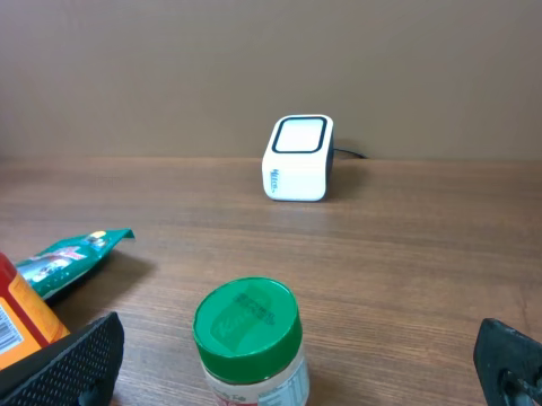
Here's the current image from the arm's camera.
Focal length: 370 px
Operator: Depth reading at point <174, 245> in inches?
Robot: 18.4
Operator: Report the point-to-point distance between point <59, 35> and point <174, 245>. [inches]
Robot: 20.1
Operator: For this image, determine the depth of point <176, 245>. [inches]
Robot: 18.4
